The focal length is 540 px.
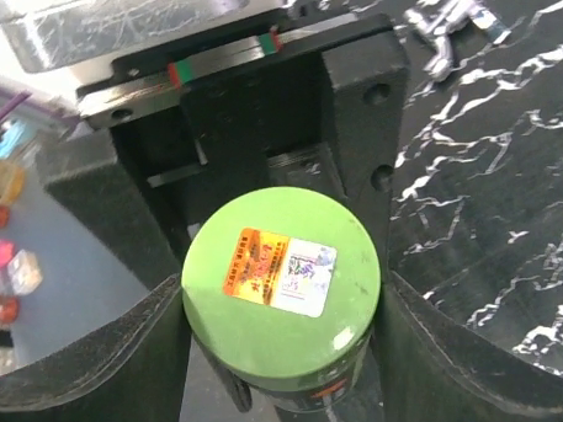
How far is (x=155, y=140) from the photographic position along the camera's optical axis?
6.51 inches

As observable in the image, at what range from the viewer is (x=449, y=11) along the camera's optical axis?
0.512 meters

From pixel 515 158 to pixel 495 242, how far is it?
0.254 ft

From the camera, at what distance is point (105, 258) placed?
734mm

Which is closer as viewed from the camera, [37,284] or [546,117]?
[546,117]

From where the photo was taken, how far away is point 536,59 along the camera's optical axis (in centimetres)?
47.6

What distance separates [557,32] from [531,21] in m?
0.027

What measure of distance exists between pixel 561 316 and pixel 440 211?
0.134 metres

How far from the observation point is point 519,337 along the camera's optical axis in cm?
42.9

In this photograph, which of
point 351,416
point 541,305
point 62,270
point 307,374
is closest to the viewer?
point 307,374

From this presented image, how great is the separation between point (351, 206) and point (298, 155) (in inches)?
1.34

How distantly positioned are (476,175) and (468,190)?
0.015 metres

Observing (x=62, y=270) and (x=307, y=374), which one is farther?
(x=62, y=270)

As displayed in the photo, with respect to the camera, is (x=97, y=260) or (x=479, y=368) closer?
(x=479, y=368)

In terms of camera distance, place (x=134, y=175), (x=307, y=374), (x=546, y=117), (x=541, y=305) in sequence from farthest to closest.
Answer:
(x=546, y=117)
(x=541, y=305)
(x=134, y=175)
(x=307, y=374)

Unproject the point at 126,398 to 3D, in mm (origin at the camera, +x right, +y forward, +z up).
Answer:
(-25, 87, -30)

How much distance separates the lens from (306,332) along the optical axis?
12.5cm

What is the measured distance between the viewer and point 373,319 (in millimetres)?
127

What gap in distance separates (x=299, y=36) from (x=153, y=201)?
0.065 metres

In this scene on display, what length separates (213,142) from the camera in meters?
0.166

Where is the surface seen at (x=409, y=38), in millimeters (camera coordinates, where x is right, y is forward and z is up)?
(134, 553, 179)

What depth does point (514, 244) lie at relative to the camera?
449 mm

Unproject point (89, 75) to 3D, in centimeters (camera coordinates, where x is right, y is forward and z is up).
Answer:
(-5.2, 14.5, 3.7)
